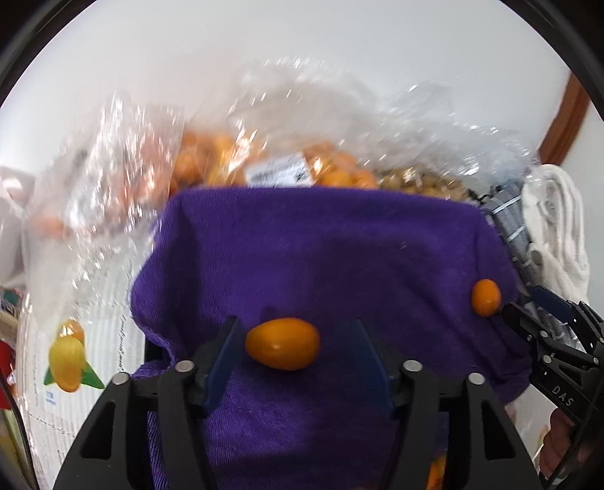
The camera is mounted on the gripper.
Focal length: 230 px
[request] What's the distance to pixel <319, 264> from the camera position?
A. 7.1 inches
B. 3.9 inches
[reply] A
[request] Looking at this photo, what's the depth of pixel <401, 410>?
A. 2.4 inches
B. 1.3 inches
[reply] A
[request] Depth estimate for pixel <482, 271>, please.
A. 4.9 inches
B. 3.1 inches
C. 7.8 inches
[reply] C
[request] What's the range from the camera to pixel <389, 389>?
A. 4.2 inches
B. 2.6 inches
[reply] B
